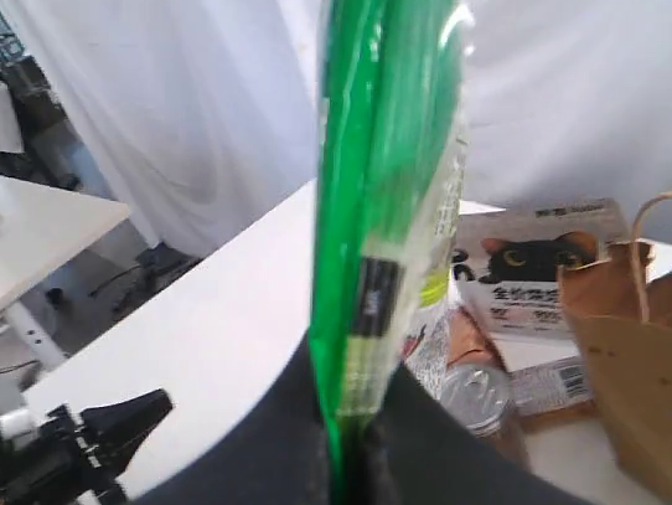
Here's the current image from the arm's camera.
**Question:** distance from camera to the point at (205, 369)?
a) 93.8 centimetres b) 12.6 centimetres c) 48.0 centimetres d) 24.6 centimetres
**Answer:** a)

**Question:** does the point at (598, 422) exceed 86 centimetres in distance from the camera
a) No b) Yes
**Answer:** a)

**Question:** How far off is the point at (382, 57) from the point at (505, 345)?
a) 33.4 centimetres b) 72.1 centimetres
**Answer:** b)

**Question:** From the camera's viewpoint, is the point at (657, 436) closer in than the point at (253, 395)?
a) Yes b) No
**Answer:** a)

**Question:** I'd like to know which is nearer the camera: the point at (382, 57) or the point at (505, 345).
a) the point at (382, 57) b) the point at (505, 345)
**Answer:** a)

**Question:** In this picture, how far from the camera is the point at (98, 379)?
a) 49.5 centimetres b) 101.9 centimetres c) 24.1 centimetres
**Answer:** b)

